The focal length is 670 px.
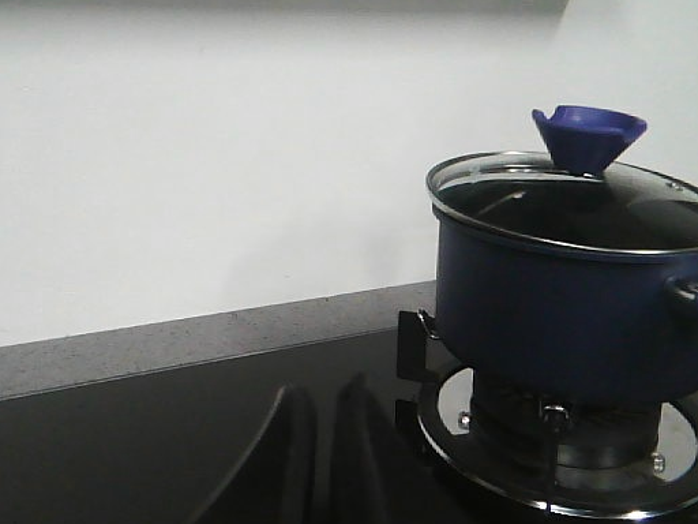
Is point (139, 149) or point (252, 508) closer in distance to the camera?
point (252, 508)

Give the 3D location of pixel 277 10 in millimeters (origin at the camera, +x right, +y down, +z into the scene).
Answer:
(-57, -201, 531)

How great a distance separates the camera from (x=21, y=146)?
48.3 centimetres

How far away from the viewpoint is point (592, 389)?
332 millimetres

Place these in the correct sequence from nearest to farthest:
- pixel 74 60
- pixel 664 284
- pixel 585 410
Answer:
1. pixel 664 284
2. pixel 585 410
3. pixel 74 60

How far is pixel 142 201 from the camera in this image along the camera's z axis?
533mm

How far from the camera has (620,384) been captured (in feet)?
1.078

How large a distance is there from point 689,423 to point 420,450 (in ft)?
0.527

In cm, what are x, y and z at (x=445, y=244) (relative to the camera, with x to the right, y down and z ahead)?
(5.3, -0.9, 37.1)

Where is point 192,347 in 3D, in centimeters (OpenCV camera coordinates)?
(-12.4, 6.8, 53.2)

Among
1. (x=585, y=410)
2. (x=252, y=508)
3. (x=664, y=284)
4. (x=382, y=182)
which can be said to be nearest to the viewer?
(x=252, y=508)

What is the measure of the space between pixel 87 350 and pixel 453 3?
1.401ft

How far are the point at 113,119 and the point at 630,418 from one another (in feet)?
1.321

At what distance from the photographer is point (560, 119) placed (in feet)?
1.251

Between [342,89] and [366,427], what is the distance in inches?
20.06

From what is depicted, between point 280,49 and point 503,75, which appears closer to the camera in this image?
point 280,49

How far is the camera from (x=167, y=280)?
56.4 centimetres

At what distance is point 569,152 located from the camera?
1.223ft

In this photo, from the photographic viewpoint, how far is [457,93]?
0.628 meters

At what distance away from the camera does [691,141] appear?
0.782 metres

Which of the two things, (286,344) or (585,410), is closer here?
(585,410)

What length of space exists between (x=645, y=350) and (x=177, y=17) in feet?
1.288

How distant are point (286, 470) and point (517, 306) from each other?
263 mm
